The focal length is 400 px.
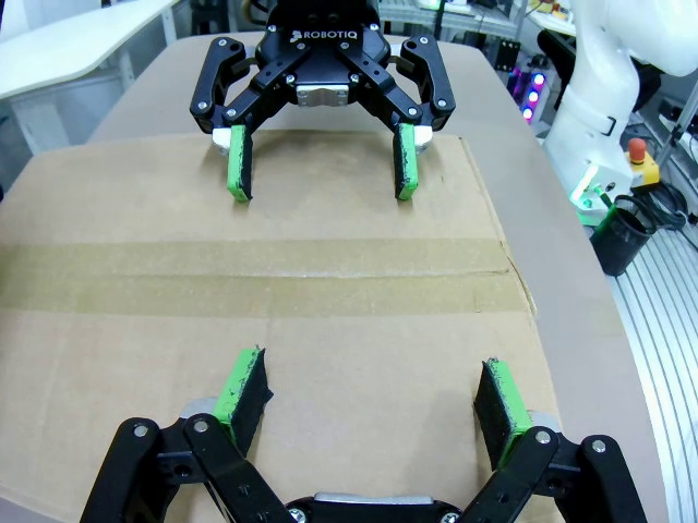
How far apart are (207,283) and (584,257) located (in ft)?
1.138

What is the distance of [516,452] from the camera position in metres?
0.086

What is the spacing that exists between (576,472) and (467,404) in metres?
0.068

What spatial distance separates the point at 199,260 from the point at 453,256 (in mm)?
129

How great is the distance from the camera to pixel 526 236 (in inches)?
14.13

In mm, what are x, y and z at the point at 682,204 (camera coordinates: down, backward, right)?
(-130, -602, 686)

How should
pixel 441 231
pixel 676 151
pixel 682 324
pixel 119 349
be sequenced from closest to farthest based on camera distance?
pixel 119 349, pixel 441 231, pixel 682 324, pixel 676 151

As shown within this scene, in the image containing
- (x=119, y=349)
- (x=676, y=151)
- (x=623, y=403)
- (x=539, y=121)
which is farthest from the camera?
(x=539, y=121)

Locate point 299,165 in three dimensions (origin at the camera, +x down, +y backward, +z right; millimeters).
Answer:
(-63, -239, -31)

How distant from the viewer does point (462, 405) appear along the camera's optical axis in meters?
0.150

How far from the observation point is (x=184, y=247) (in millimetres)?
195

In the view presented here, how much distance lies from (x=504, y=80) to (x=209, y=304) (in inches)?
66.89

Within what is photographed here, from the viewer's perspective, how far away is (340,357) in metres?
0.163

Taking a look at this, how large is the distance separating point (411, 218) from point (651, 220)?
496 mm

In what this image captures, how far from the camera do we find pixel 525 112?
1763 mm

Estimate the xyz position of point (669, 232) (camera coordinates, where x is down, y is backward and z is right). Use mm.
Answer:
(-66, -577, 608)

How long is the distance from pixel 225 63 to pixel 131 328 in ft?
0.517

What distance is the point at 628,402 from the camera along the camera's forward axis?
25.5 centimetres

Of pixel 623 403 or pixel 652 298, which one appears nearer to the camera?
pixel 623 403

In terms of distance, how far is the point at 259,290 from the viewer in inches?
7.17

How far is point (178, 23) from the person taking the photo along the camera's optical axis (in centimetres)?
210.2

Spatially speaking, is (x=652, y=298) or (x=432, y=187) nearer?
(x=432, y=187)

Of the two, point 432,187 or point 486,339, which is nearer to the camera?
point 486,339
